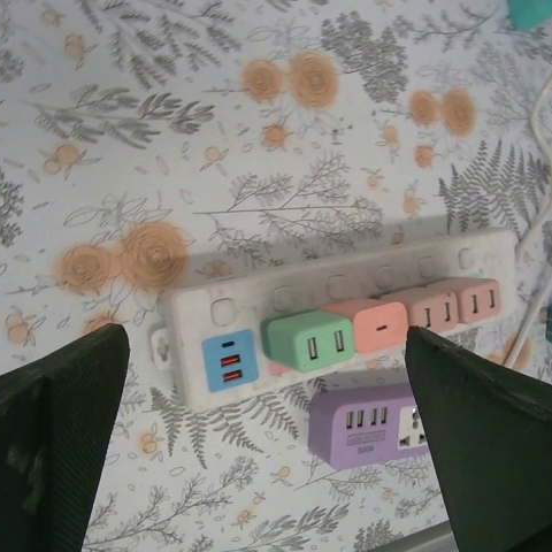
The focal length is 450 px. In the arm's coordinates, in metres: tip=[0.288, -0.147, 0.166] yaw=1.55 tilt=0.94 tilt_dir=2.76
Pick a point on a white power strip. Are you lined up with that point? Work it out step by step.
White power strip: at (221, 307)
Spot straight below the gripper: (170, 306)
Offset right in the image ≈ 0.031 m
Offset up in the image ≈ -0.002 m
Image right, in the arm's axes = (cos(yaw), sin(yaw)) = (cos(1.55), sin(1.55)) = (0.021, 1.000)
Image up, in the arm's axes = (-sin(yaw), cos(yaw)) = (-1.000, 0.021)
Move = offset right × image right + offset up × image up = 0.031 × (0.021, 1.000) + (-0.002) × (-1.000, 0.021) = (0.003, 0.031) m
Target = tip + move = (0.288, -0.147) + (0.003, 0.031) = (0.291, -0.116) m
Distance to move = √(0.003² + 0.031²) = 0.031 m
Lined up (within 0.02 m)? 0.031 ≥ 0.02, so no
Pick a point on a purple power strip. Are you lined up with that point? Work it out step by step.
Purple power strip: at (353, 422)
Spot straight below the gripper: (170, 306)
Offset right in the image ≈ 0.134 m
Offset up in the image ≈ -0.089 m
Image right, in the arm's axes = (cos(yaw), sin(yaw)) = (cos(1.55), sin(1.55)) = (0.021, 1.000)
Image up, in the arm's axes = (-sin(yaw), cos(yaw)) = (-1.000, 0.021)
Move = offset right × image right + offset up × image up = 0.134 × (0.021, 1.000) + (-0.089) × (-1.000, 0.021) = (0.092, 0.132) m
Target = tip + move = (0.288, -0.147) + (0.092, 0.132) = (0.380, -0.015) m
Distance to move = √(0.092² + 0.132²) = 0.161 m
Lined up (within 0.02 m)? 0.161 ≥ 0.02, so no
